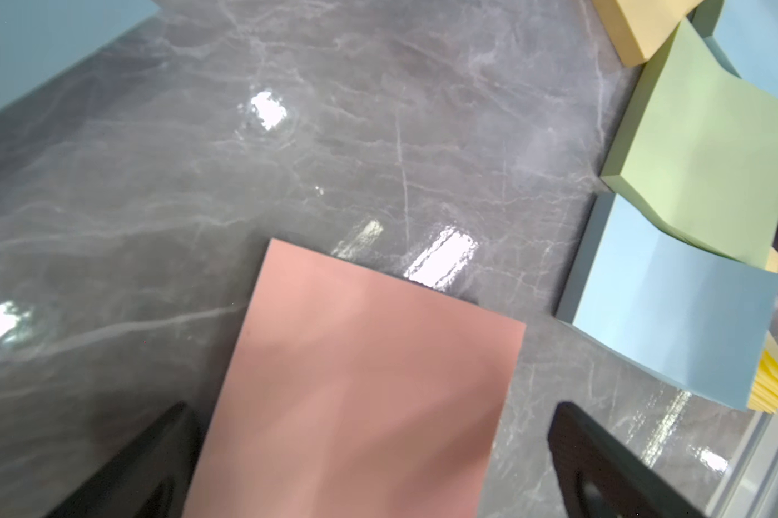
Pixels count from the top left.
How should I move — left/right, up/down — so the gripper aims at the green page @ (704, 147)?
Shift it 14.4 cm right and 3.8 cm up.
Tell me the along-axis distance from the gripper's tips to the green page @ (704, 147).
That'd be 9.5 cm.
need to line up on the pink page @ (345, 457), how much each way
Just 0.8 cm left and 0.8 cm down.
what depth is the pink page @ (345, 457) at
Estimated at 9.6 cm.
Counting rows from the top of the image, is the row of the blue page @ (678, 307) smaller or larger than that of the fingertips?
The row number is smaller for the blue page @ (678, 307).
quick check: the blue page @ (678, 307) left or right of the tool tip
It's right for the blue page @ (678, 307).
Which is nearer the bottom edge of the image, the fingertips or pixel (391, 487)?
Pixel (391, 487) is closer to the bottom edge than the fingertips.
